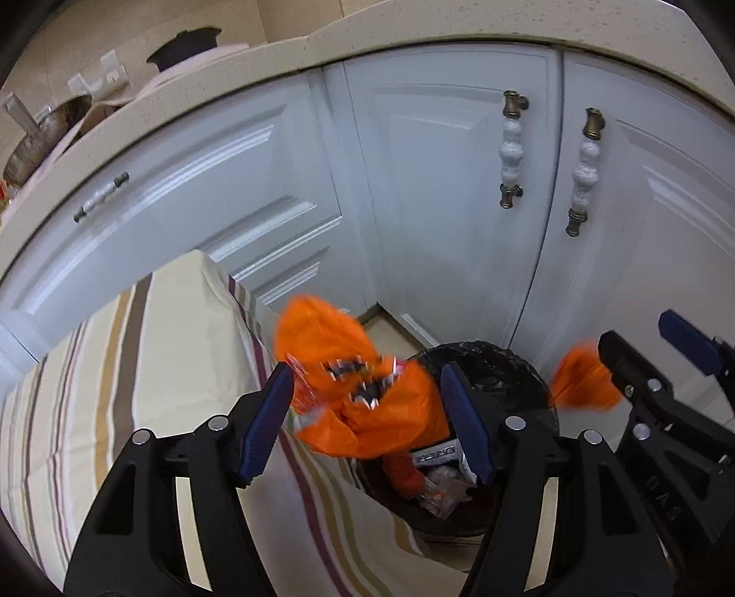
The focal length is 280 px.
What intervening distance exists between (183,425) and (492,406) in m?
0.17

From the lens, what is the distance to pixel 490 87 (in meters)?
0.20

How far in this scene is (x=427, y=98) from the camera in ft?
0.90

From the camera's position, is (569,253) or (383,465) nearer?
(569,253)

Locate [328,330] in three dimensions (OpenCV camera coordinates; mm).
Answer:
(-17, 14, 117)

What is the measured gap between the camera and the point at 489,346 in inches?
14.84

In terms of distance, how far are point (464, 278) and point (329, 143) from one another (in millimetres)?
350

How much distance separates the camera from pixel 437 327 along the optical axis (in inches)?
23.38

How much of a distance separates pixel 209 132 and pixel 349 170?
0.28 metres

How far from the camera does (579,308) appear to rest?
259 millimetres

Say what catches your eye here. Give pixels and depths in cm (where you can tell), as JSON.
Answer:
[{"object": "crumpled orange plastic bag", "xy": [360, 408], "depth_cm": 10.4}, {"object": "beige countertop", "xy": [413, 27]}, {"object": "striped cloth", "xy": [137, 367], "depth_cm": 17.1}, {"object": "dark pot", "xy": [188, 46]}, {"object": "black-lined trash bin", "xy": [528, 367], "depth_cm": 34.7}]

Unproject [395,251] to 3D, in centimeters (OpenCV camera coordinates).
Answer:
(5.3, -9.2, 56.7)

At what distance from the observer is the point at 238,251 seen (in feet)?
1.62

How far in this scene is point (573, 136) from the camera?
0.547 feet

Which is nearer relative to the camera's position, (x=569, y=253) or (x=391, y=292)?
(x=569, y=253)

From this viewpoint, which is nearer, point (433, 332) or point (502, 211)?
point (502, 211)

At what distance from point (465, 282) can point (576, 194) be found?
256 millimetres

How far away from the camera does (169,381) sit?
6.23 inches
